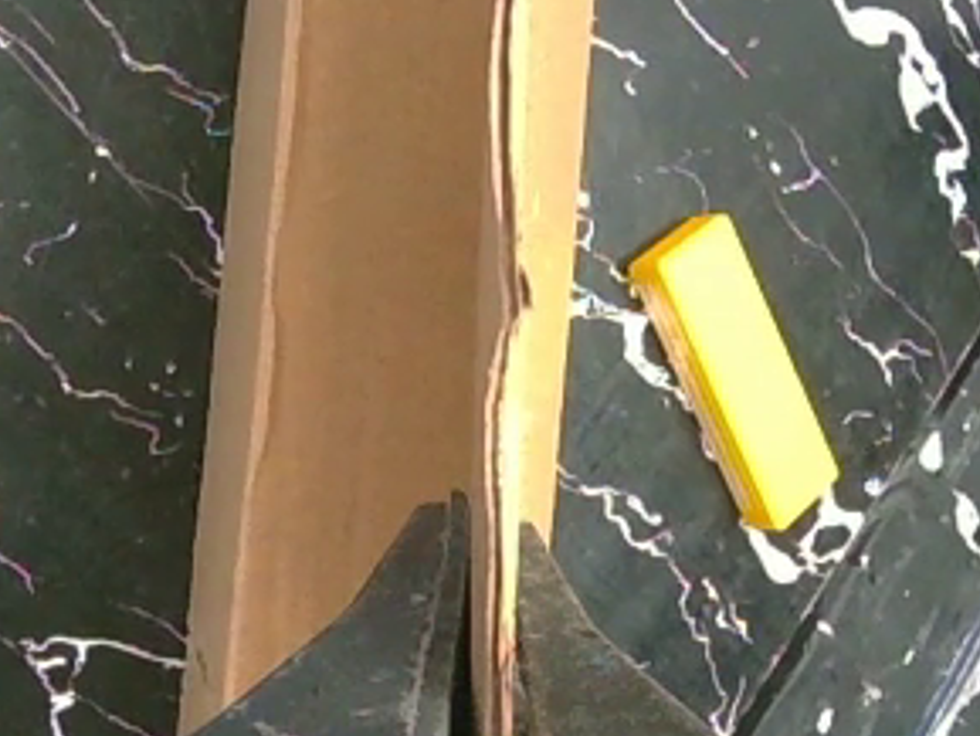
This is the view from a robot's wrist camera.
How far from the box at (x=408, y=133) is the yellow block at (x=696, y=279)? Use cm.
~16.9 cm
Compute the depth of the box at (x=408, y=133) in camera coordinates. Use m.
~0.201 m
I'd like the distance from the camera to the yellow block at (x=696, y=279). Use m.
~0.356 m
